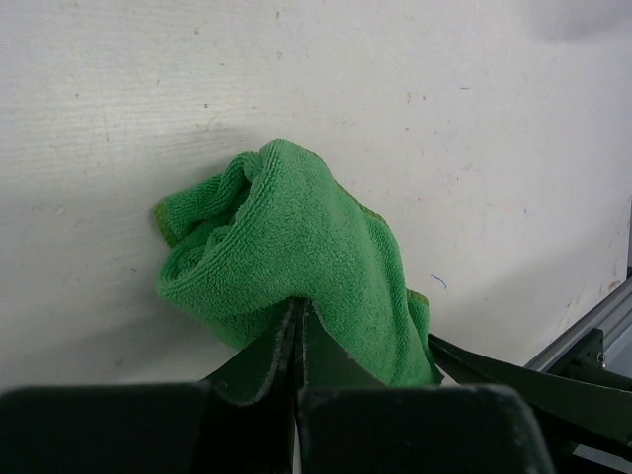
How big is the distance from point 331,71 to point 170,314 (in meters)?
0.151

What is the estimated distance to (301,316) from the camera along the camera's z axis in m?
0.121

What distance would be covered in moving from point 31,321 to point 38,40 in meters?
0.102

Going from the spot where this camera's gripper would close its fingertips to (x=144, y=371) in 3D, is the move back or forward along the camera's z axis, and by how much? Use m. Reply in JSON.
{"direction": "forward", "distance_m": 0.021}

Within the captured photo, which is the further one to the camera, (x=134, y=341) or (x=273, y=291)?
(x=134, y=341)

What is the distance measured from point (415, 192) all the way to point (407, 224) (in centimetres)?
2.3

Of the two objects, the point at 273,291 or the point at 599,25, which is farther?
the point at 599,25

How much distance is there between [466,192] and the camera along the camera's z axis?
30.0cm

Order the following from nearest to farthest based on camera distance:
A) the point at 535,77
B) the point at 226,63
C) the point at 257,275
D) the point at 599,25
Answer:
the point at 257,275
the point at 226,63
the point at 535,77
the point at 599,25

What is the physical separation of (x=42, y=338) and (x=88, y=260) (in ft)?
0.109

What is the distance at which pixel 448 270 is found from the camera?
0.297m

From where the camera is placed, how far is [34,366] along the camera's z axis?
0.145 metres

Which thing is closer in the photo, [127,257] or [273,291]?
[273,291]

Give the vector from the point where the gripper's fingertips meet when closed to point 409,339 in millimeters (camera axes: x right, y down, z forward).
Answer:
(48, 21, 27)

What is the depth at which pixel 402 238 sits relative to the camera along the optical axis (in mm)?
261

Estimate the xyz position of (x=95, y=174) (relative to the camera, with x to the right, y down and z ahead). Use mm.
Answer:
(-89, -26, 150)

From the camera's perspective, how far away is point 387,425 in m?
0.031

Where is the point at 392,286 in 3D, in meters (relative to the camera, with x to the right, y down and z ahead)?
(0.032, 0.022, 0.178)

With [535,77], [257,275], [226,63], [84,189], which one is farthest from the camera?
[535,77]

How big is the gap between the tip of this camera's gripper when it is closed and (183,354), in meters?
0.071

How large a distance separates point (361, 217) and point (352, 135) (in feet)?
0.250

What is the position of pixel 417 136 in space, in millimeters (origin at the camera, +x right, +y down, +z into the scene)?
(64, -70, 258)

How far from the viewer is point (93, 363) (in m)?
0.157

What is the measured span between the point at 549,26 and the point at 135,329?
413 mm

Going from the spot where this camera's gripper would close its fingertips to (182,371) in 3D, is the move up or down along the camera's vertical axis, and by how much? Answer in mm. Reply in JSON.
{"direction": "down", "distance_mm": 37}

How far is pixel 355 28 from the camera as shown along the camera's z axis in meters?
0.218

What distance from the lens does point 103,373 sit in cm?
15.9
